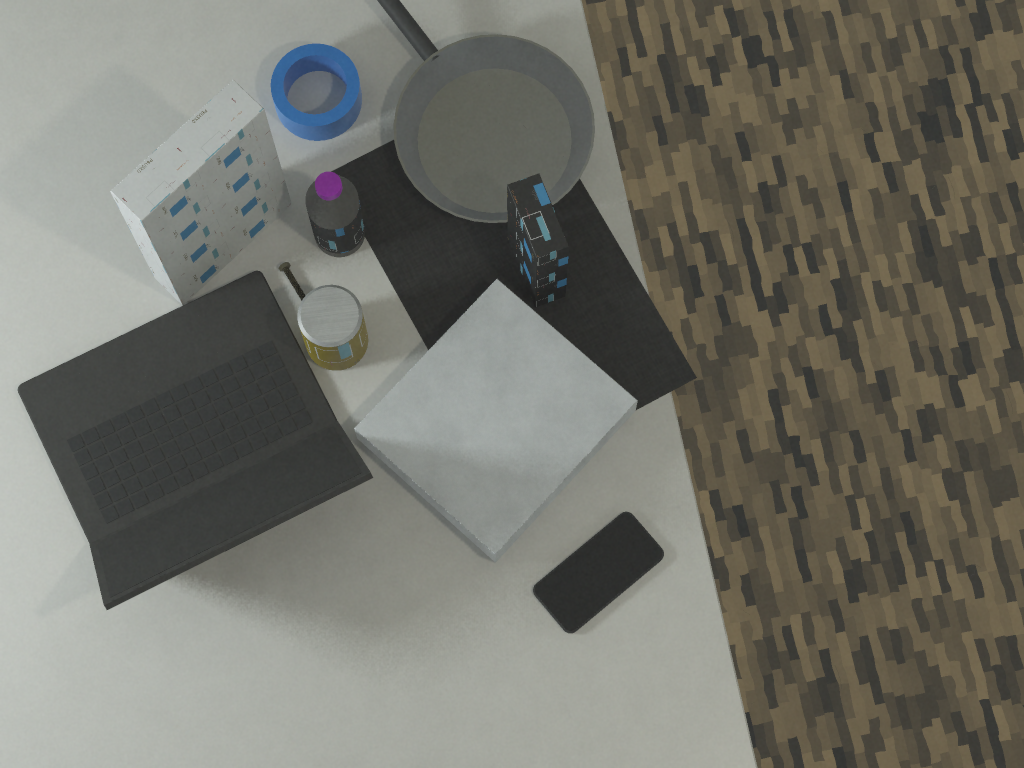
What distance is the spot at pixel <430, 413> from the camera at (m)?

Estimated at 2.56 m.

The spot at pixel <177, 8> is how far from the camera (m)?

The spot at pixel <177, 8> sits about 2.75 m away.

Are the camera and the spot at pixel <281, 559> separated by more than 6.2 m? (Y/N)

N

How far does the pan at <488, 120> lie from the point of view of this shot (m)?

Approximately 2.70 m.

